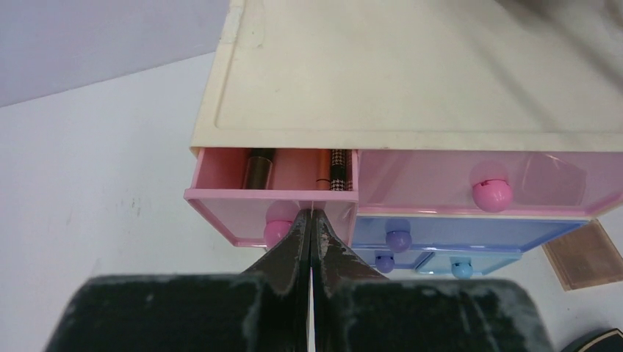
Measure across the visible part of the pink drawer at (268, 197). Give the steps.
True size ≈ 7.3 cm
Edge pixels: (184, 197), (357, 197)
Size in pixels = 357 − 184 = 173 px
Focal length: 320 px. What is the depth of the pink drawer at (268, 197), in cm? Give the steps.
Distance from the camera = focal length × true size ÷ size in pixels = 320 × 7.3 ÷ 173 = 13.5 cm
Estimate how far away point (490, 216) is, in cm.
20.2
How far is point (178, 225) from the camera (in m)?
0.384
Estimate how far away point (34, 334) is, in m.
0.332
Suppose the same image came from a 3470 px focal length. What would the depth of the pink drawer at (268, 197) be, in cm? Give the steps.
Distance from the camera = focal length × true size ÷ size in pixels = 3470 × 7.3 ÷ 173 = 146.4 cm
